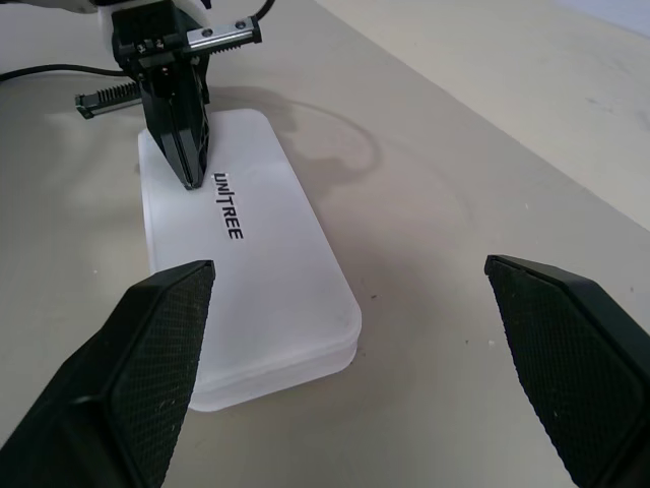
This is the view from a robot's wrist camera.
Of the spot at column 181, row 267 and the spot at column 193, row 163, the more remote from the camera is the spot at column 193, row 163.
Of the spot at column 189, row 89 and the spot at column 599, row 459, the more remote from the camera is the spot at column 189, row 89.
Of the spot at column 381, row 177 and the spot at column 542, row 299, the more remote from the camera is the spot at column 381, row 177.
